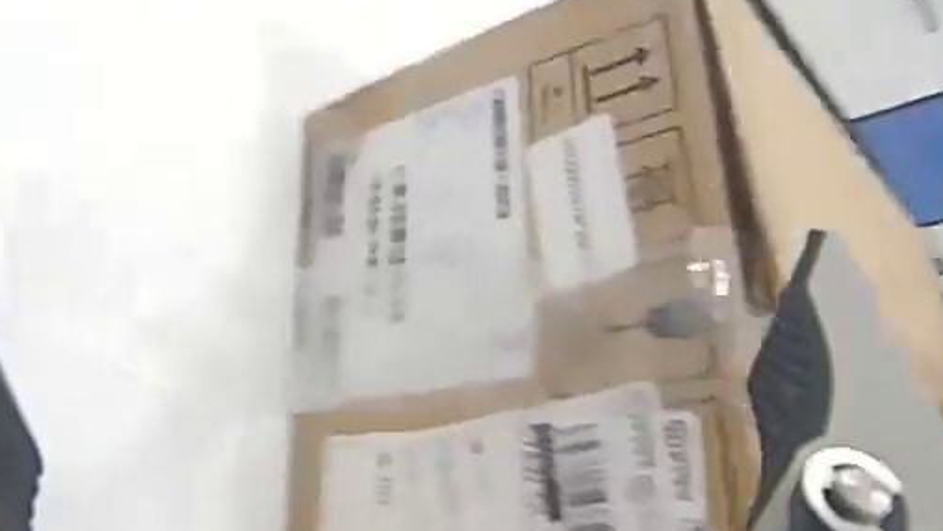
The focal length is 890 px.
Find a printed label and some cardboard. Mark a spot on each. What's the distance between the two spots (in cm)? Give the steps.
Printed label: at (572, 175), depth ~ 26.0 cm
Cardboard: at (728, 155), depth ~ 23.8 cm
Difference across the image ~ 3.7 cm
Depth difference = 26.0 - 23.8 = 2.2 cm
Straight-line distance = sqrt(difference across the image**2 + depth difference**2) = sqrt(3.7**2 + 2.2**2) = 4.3 cm
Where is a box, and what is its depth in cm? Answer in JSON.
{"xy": [646, 86], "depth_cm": 25.2}
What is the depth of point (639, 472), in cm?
22.4
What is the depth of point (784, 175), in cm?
26.0
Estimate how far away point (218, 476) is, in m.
0.29
